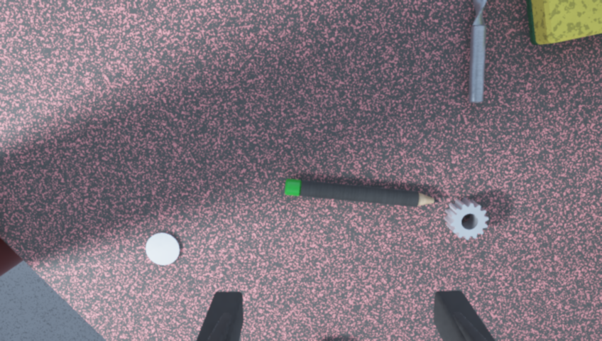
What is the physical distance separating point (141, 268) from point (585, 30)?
0.322 metres

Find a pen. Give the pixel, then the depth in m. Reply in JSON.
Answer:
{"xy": [356, 193], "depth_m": 0.323}

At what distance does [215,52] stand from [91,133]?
3.89 inches

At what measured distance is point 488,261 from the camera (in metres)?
0.344

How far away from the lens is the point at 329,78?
0.319 m

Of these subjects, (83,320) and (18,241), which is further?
(83,320)

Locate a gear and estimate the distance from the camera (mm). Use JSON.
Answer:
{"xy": [473, 221], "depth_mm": 331}

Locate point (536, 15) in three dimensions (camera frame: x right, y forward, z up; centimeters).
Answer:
(14.4, 30.0, 9.5)

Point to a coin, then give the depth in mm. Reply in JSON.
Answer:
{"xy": [162, 249], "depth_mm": 339}

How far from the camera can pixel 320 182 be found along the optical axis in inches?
12.80

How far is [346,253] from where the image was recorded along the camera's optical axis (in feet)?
1.124

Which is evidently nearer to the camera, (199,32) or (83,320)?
(199,32)

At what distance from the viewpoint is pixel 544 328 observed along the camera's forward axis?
1.164 ft

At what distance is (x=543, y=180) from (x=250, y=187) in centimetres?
19.8

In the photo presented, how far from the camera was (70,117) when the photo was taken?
32.2 cm

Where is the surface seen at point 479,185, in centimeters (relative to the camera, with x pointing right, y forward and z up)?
(12.1, 33.3, -1.0)

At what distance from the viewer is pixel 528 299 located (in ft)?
1.149

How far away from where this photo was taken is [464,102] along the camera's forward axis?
1.058ft

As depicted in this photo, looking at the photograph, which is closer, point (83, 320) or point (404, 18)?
point (404, 18)

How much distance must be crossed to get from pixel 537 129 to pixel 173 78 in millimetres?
242
